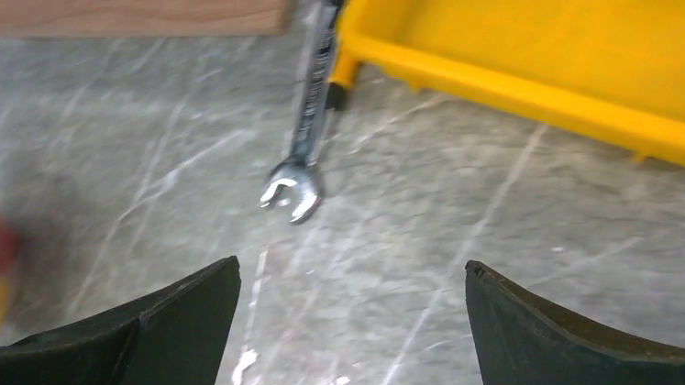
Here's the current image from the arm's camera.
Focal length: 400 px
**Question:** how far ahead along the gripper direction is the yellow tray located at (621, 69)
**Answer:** roughly 0.158 m

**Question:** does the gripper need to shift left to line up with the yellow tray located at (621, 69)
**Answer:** no

